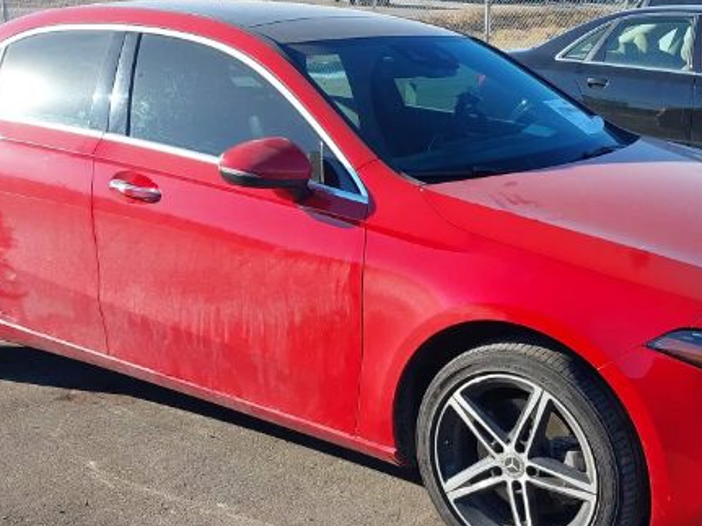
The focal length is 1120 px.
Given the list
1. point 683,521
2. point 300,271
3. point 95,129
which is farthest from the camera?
point 95,129

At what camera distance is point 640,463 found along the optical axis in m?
3.06

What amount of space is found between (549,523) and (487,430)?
0.34 m

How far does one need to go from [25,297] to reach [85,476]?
888 mm

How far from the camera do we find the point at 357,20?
15.0 feet

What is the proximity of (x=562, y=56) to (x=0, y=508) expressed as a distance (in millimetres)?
6239

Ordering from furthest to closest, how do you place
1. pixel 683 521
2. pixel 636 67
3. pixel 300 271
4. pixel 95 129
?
1. pixel 636 67
2. pixel 95 129
3. pixel 300 271
4. pixel 683 521

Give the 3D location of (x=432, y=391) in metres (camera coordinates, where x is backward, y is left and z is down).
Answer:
(-3.42, -0.25, 0.39)

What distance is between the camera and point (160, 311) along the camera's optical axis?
4120 millimetres

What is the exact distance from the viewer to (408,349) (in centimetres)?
344

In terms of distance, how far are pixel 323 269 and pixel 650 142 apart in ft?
5.48

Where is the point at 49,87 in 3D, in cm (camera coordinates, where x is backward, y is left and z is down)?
(-459, 119, -70)

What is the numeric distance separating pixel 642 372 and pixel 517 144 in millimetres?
1352

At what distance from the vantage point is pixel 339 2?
1093 inches

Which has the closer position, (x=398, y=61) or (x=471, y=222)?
(x=471, y=222)

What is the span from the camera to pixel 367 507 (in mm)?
3816

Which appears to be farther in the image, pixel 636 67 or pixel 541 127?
pixel 636 67

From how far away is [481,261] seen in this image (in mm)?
3276

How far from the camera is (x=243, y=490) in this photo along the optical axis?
3.95m

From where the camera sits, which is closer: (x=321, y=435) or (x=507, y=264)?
(x=507, y=264)

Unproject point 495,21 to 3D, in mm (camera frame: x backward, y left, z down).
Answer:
(-24349, -3171, -5271)

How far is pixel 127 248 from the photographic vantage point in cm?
417

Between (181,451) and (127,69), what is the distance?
57.5 inches
